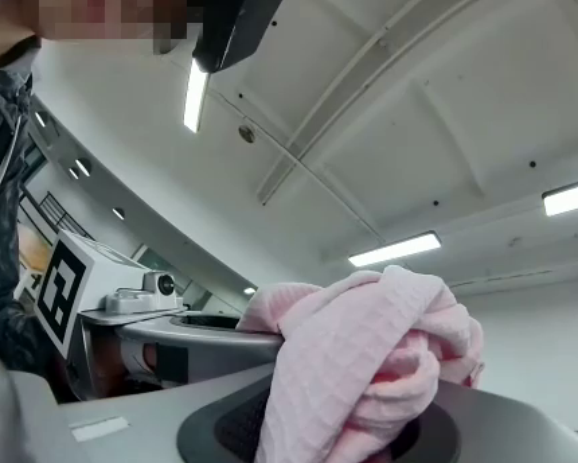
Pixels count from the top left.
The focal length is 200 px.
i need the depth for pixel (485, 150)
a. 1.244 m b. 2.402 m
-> a
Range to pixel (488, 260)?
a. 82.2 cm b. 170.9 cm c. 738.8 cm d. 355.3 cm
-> b
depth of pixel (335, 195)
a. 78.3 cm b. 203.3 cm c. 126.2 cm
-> b
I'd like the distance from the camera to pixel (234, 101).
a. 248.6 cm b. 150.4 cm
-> a
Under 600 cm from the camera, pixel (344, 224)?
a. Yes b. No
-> a
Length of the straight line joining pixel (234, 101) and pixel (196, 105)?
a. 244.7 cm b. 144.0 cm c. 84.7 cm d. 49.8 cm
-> c
